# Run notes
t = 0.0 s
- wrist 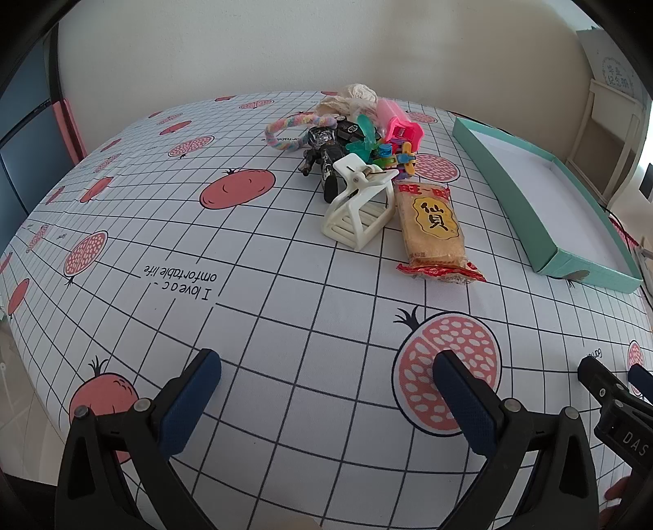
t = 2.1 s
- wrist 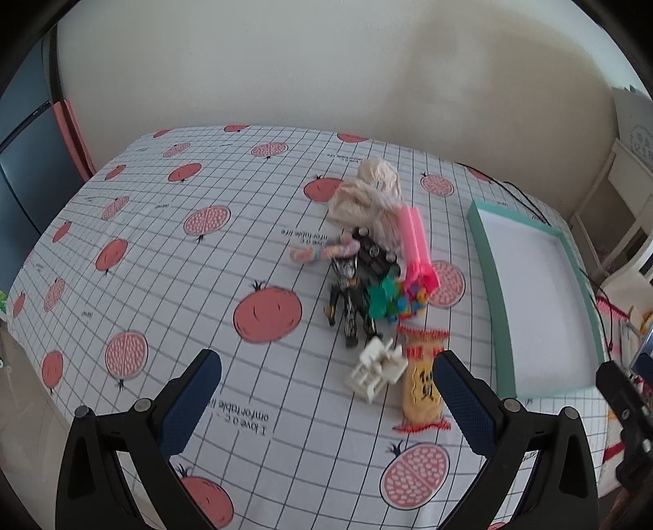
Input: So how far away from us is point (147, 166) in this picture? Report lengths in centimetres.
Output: Approximately 43.1 cm
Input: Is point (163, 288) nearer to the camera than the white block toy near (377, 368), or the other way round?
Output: The white block toy near (377, 368)
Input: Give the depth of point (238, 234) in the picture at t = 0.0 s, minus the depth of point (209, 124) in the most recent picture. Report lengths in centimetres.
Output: -42.7 cm
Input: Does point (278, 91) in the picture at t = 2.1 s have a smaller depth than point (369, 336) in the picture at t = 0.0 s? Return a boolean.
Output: False
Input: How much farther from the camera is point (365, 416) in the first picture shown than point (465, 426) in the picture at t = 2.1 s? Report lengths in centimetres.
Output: 2.7 cm
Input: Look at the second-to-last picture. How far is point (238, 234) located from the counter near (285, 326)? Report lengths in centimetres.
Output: Approximately 8.0 cm
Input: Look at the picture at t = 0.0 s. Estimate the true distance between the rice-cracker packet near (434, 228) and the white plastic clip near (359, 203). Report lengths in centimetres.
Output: Approximately 4.6 cm
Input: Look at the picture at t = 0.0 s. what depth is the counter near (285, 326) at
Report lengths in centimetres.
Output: Approximately 12.6 cm
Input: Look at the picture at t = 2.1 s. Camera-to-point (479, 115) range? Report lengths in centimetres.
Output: Approximately 38.8 cm
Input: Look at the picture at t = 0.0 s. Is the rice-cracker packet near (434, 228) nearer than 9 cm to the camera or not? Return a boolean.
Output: False
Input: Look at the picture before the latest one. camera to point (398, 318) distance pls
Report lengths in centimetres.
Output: Approximately 12.8 cm
